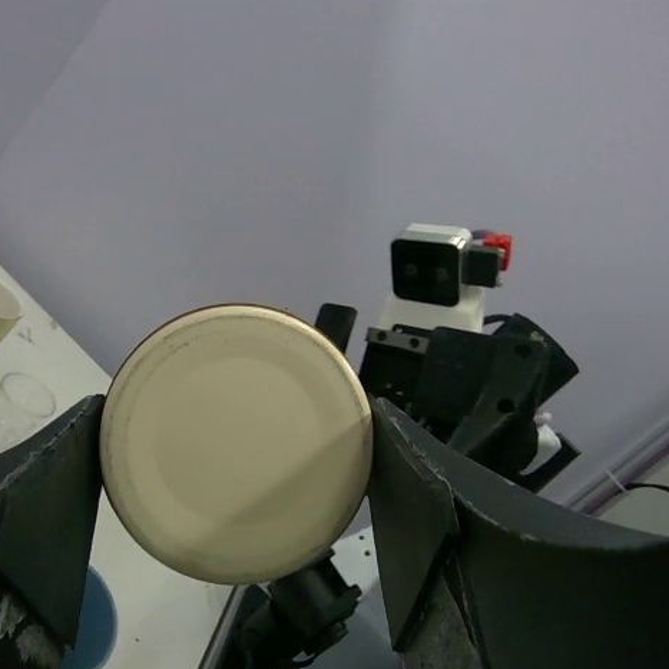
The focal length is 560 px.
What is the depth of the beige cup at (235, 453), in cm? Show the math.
Actual size ≈ 6.5 cm
Endpoints: (235, 304), (235, 583)
Size in the image = 583 - 304 = 279 px
Distance from the camera = focal length · actual size / size in the image = 560 · 6.5 / 279 = 13.0 cm
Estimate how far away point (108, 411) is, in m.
0.128
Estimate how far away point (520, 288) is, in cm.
79.6
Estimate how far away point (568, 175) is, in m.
0.760
